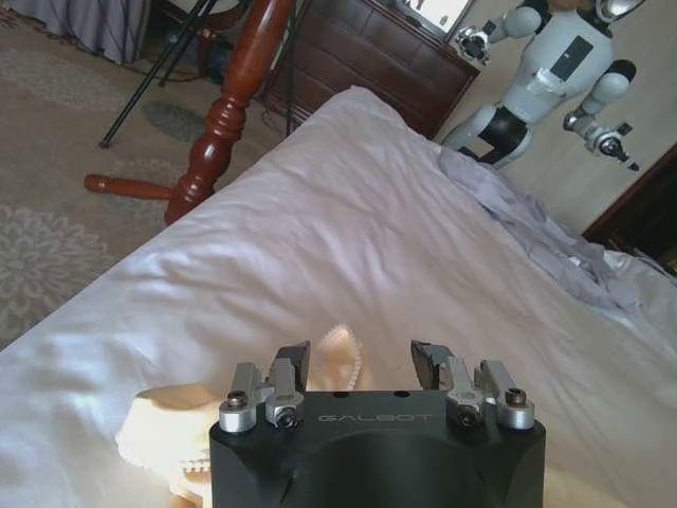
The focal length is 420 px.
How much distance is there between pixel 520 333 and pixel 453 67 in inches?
97.66

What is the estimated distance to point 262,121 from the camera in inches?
101.28

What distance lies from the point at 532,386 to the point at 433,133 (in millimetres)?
2580

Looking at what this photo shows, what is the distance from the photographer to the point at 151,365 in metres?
0.266

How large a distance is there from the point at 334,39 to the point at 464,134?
1266 millimetres

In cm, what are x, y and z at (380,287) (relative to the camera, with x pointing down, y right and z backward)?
(3.3, 4.7, -49.7)

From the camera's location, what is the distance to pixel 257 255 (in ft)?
1.362

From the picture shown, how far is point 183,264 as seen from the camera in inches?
14.43

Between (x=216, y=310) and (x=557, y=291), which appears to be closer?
(x=216, y=310)

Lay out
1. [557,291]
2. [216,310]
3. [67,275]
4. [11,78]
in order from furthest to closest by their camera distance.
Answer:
[11,78]
[67,275]
[557,291]
[216,310]

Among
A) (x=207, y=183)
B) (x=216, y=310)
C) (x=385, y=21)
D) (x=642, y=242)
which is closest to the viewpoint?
(x=216, y=310)

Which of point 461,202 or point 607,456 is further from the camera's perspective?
point 461,202

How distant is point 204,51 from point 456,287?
2.523 meters

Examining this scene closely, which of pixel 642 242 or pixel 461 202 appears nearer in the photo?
pixel 461 202

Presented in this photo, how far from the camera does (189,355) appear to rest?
0.284 metres

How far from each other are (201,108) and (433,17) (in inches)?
69.19

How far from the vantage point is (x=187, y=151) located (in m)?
1.796

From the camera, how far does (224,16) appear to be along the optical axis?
2.412 meters

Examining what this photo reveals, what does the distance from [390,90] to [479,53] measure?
138.6 centimetres

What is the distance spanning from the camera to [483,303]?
58.9cm

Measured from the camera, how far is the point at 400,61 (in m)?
2.644

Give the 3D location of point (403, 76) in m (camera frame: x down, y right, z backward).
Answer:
(-1.180, 0.405, -2.685)

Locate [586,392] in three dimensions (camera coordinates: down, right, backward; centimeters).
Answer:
(18.7, 34.5, -58.1)
